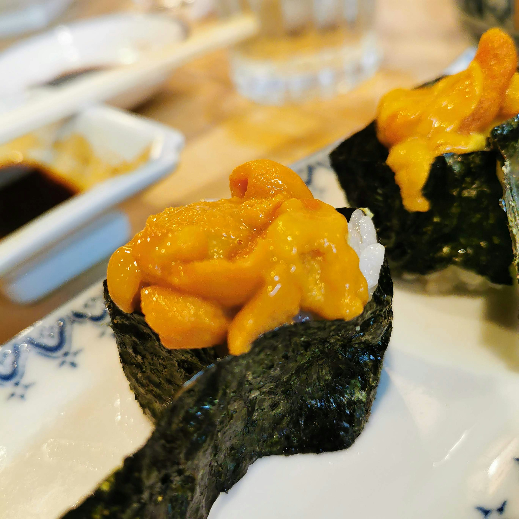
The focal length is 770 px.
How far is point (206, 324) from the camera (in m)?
0.131
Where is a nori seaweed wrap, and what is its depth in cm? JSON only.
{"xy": [448, 216], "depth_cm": 16.6}
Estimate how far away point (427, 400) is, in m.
0.156
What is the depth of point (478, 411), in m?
0.152
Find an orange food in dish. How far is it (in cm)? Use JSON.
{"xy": [240, 264], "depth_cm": 12.9}
